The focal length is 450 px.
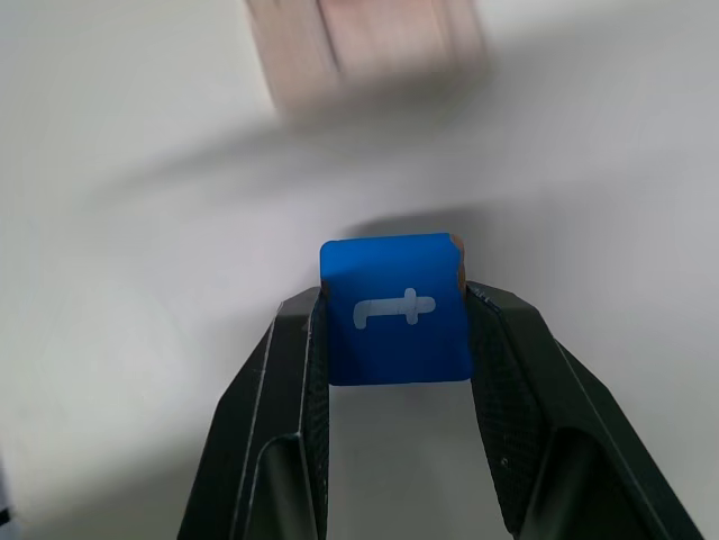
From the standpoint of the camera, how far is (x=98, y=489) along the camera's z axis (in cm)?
11.0

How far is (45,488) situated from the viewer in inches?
4.30

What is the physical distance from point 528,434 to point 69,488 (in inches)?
4.38

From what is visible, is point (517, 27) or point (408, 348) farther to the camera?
point (517, 27)

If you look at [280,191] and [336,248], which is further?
[280,191]

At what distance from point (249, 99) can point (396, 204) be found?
0.167 ft

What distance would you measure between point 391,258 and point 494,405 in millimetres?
35

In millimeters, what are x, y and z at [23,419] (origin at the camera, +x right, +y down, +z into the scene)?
(-84, 38, 112)

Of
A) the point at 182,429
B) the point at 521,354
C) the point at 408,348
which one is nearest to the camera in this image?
the point at 521,354

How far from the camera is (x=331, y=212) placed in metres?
0.122

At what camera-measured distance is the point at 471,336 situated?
0.290 ft

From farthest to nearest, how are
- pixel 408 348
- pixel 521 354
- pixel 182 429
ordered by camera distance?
pixel 182 429 → pixel 408 348 → pixel 521 354

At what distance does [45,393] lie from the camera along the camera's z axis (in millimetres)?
113

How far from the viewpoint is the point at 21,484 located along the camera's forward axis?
0.109 m

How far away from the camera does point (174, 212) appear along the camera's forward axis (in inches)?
4.75

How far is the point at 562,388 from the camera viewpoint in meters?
0.062

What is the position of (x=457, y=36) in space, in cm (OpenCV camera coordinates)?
(3.0, -6.7, 12.7)

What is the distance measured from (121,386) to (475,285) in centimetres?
9.2

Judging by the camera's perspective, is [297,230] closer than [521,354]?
No

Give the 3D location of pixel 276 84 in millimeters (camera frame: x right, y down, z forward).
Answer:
(-22, -52, 125)

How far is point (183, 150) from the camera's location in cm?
12.3

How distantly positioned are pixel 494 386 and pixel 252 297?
6.8cm

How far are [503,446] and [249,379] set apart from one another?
0.138ft
